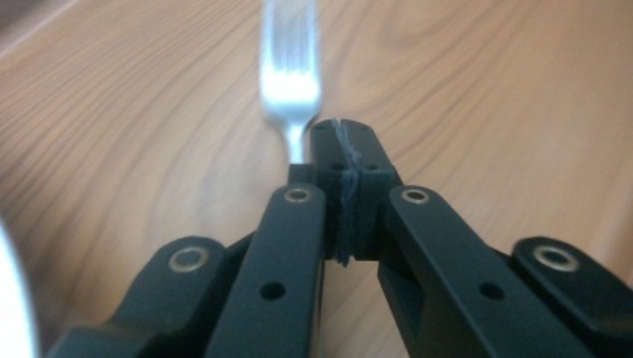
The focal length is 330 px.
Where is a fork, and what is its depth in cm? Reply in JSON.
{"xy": [288, 57], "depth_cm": 14.2}
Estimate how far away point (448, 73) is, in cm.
15.3
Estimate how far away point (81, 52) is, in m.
0.129
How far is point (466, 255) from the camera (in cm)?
6.0
